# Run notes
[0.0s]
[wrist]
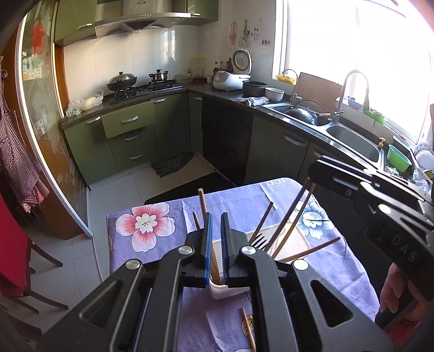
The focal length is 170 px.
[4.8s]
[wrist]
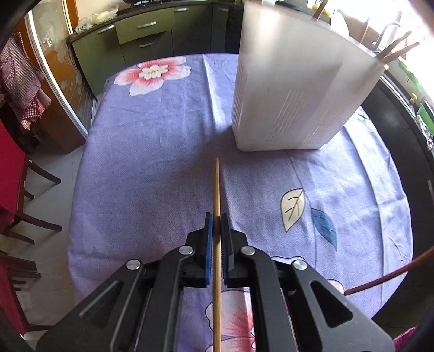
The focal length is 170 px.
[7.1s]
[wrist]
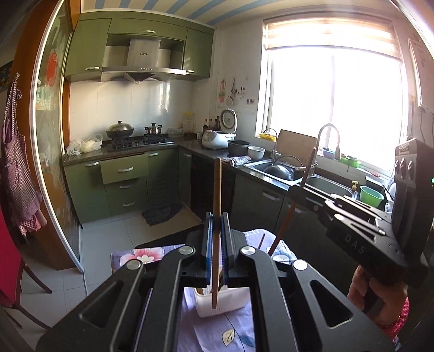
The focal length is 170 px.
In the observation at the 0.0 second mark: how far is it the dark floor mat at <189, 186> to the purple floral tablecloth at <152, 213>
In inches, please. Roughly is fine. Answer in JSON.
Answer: {"estimate_in": 44}
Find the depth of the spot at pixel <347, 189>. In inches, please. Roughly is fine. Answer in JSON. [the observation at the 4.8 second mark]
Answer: {"estimate_in": 7}
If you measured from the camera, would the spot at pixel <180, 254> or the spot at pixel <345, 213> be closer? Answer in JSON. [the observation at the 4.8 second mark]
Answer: {"estimate": "spot at pixel <180, 254>"}
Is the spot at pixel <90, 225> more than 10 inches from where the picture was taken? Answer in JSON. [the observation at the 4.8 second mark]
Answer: {"estimate": false}
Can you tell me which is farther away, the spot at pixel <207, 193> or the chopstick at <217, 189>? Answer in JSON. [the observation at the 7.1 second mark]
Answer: {"estimate": "spot at pixel <207, 193>"}
